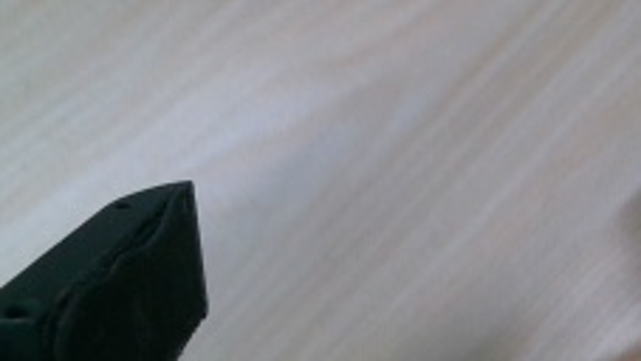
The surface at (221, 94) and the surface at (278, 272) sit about 6.0 centimeters from each other.
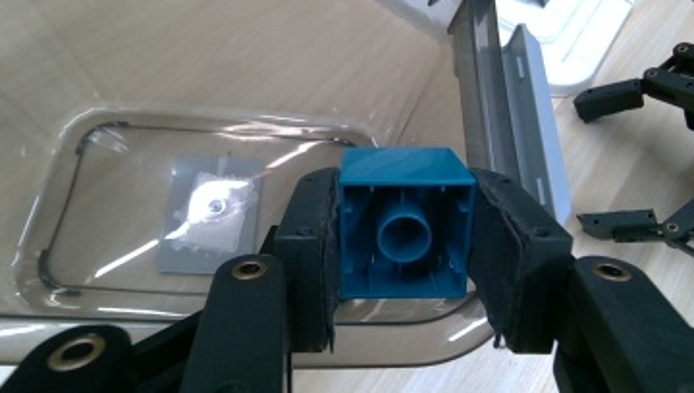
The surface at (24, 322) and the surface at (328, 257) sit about 7.6 centimeters from each other.
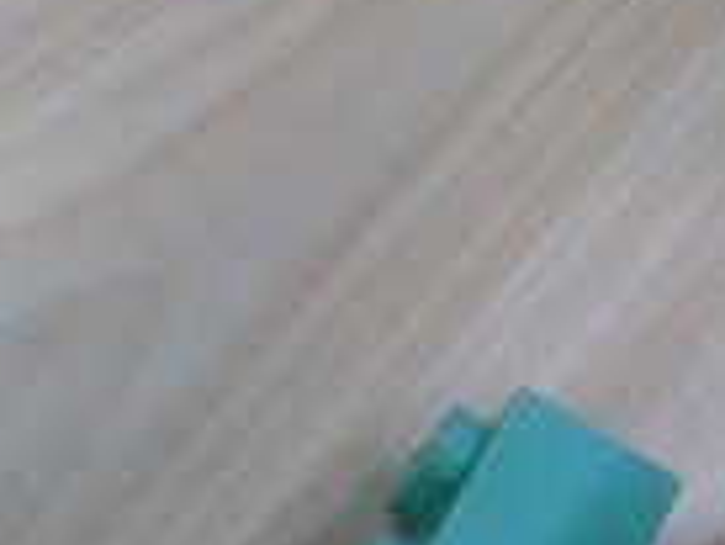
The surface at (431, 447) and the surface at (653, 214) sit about 6.2 centimeters from each other.
